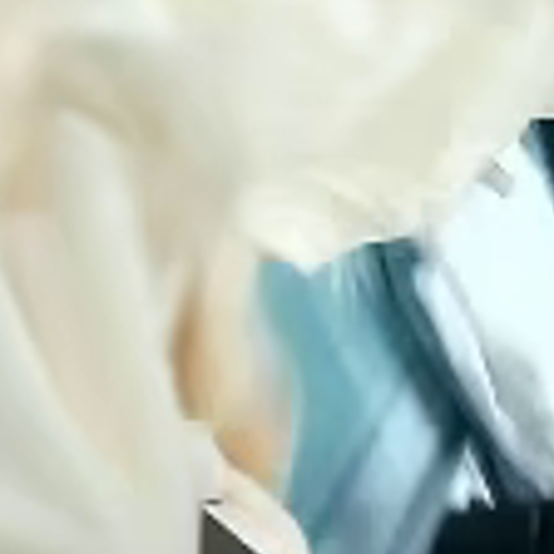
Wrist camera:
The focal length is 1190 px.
- pixel (408, 427) depth: 0.799 m.
- estimated depth of pixel (269, 368): 0.688 m.
- distance camera to pixel (487, 413): 0.831 m.
- range to pixel (314, 368): 0.727 m.
- range pixel (408, 427) to pixel (314, 368): 0.106 m.
- pixel (492, 309) observed depth: 0.815 m.
